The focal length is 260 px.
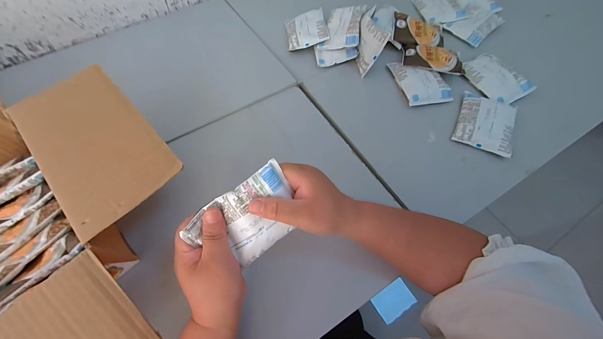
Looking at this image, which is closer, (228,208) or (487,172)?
(228,208)

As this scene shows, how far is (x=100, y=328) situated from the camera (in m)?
0.265

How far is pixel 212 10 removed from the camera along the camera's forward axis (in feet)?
2.322

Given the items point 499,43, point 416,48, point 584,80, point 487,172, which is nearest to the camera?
point 487,172

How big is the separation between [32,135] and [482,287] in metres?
0.586

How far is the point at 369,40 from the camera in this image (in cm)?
52.6

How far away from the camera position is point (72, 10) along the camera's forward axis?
1.900ft

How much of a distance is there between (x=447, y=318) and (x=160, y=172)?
0.375m

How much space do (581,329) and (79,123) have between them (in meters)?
0.590

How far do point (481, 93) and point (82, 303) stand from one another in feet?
2.364

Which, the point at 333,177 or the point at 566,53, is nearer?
the point at 333,177

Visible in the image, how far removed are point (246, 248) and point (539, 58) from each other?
1.187 m

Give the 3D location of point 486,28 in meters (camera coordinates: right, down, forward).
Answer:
(0.441, -0.337, 0.614)

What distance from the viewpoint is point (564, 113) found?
0.851 meters

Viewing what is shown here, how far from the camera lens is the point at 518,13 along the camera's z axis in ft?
3.177

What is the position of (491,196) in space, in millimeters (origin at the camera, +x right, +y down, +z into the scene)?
(337, 49, 458)

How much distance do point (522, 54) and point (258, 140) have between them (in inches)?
43.47

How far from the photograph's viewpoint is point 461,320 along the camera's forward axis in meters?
0.269

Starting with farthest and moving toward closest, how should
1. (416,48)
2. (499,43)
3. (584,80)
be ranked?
(499,43), (584,80), (416,48)

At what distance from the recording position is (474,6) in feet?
2.175

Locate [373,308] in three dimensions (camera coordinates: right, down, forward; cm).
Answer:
(27.9, 54.1, 100.4)

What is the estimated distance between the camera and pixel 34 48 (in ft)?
1.931

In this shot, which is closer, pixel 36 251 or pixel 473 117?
pixel 36 251
